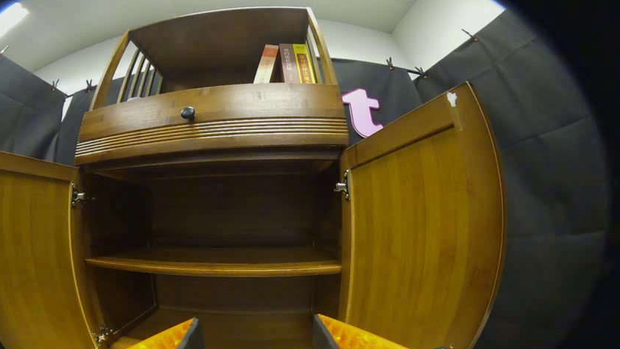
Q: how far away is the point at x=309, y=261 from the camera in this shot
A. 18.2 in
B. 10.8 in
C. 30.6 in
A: A
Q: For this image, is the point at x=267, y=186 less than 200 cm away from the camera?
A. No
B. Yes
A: B
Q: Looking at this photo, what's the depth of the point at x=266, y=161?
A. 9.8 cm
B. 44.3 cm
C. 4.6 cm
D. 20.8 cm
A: B
